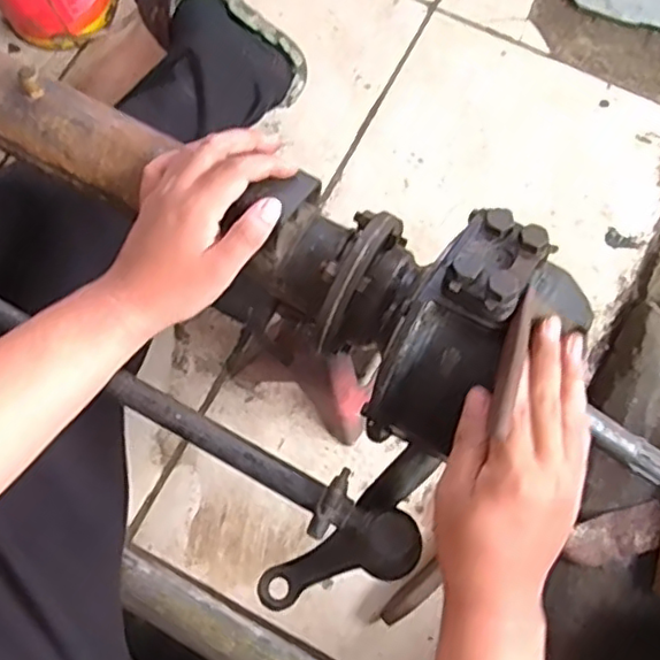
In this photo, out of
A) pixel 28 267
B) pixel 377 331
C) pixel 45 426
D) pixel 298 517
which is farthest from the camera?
pixel 298 517

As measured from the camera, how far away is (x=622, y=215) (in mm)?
856

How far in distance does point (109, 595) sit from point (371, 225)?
13.22 inches

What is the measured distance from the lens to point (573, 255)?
0.85 metres

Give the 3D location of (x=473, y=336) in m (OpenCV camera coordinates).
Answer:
(0.094, 0.004, 0.453)

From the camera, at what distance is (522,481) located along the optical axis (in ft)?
1.32

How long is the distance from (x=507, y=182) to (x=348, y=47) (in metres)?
0.29

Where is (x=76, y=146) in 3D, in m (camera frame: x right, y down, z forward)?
(-0.202, -0.146, 0.562)

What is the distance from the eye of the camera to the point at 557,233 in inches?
33.79

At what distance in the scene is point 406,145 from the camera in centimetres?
90.3

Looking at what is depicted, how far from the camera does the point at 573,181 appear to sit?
2.867 ft

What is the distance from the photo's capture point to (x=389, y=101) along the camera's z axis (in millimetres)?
918

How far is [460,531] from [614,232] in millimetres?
573

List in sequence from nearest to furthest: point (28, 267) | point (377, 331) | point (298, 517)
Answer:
1. point (377, 331)
2. point (28, 267)
3. point (298, 517)

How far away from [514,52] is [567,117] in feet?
0.39

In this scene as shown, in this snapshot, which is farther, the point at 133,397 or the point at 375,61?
the point at 375,61

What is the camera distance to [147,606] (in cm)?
63.5

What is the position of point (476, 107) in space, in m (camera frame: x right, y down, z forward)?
(0.194, -0.295, 0.906)

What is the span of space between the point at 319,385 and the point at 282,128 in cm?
36.4

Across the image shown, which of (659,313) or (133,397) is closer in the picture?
(133,397)

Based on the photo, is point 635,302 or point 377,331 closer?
point 377,331

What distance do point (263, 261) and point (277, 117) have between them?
1.450 feet

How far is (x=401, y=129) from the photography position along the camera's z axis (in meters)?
0.91
